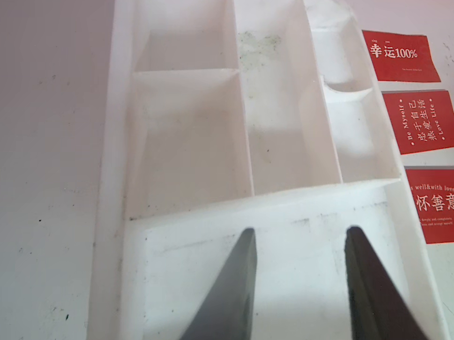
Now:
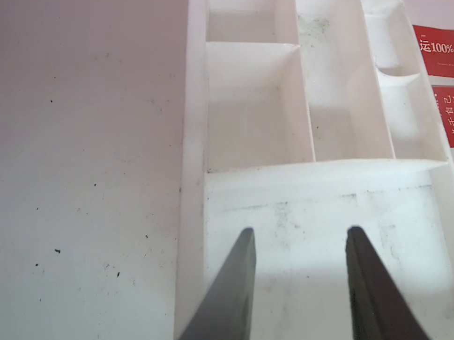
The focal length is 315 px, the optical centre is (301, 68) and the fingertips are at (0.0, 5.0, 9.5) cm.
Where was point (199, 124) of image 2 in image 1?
[118, 167]
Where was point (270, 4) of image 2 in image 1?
[215, 22]
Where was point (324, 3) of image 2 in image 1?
[273, 19]
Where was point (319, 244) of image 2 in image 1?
[269, 276]
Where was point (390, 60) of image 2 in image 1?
[343, 74]
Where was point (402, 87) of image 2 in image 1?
[356, 102]
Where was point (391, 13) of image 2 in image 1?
[344, 26]
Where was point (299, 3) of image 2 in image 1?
[242, 23]
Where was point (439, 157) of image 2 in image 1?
[391, 175]
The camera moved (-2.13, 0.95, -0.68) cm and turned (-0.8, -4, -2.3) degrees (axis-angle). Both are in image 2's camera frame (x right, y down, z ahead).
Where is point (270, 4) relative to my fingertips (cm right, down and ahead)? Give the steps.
Same point in image 1: (215, 22)
Lens distortion: small
Without the rotation = (215, 22) rotated by (0.8, 4, 2.3) degrees = (240, 15)
Parallax in x = 240 - 270 = -30 px
Pixels from centre = 240 - 301 = -61 px
Depth = (focal length * move right - pixels from centre * move ahead) / parallax = (315 * (-2.13) - (-61) * (-0.68)) / (-30) = (-670.95 - 41.48) / (-30) = -712.43 / (-30) = 23.7 cm
Right of the camera: about -2.4 cm
Down from the camera: about -4.5 cm
From the fingertips = (right, down, depth) - fingertips = (-2.4, -4.5, 23.7) - (0.0, 5.0, 9.5) = (-2.4, -9.5, 14.2) cm
Is that point where the fingertips would close? no
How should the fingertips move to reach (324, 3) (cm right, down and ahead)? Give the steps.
Same point in image 1: (273, 19)
Lens distortion: small
Without the rotation = (273, 19) rotated by (0.8, 4, 2.3) degrees = (297, 14)
Parallax in x = 297 - 324 = -27 px
Pixels from centre = 297 - 301 = -4 px
Depth = (focal length * move right - pixels from centre * move ahead) / parallax = (315 * (-2.13) - (-4) * (-0.68)) / (-27) = (-670.95 - 2.72) / (-27) = -673.67 / (-27) = 25.0 cm
Right of the camera: about 1.8 cm
Down from the camera: about -4.9 cm
From the fingertips = (right, down, depth) - fingertips = (1.8, -4.9, 25.0) - (0.0, 5.0, 9.5) = (1.8, -9.9, 15.5) cm
Is that point where the fingertips would close? no
